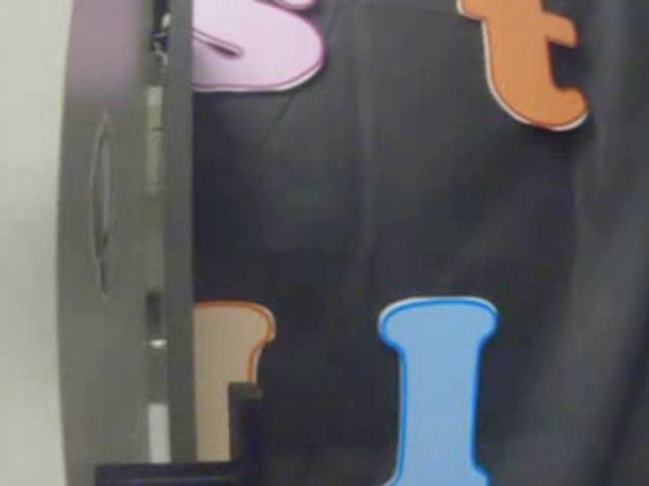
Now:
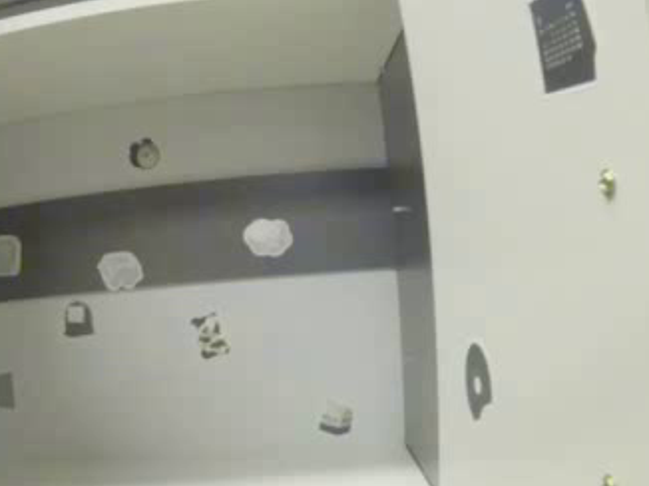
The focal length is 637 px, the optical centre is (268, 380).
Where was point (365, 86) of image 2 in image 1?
[147, 201]
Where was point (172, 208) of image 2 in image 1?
out of view
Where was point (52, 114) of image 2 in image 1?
out of view
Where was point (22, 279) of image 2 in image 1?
out of view
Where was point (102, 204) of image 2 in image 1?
out of view
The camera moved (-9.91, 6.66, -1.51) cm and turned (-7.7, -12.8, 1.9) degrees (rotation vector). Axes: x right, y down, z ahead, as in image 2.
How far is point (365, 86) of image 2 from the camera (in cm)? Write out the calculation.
In image 1: (147, 201)
Lens distortion: too large to triangulate
Depth ≈ 57.0 cm
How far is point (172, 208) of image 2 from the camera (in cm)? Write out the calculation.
In image 1: out of view, so can't triangulate
Depth ≈ 60.7 cm
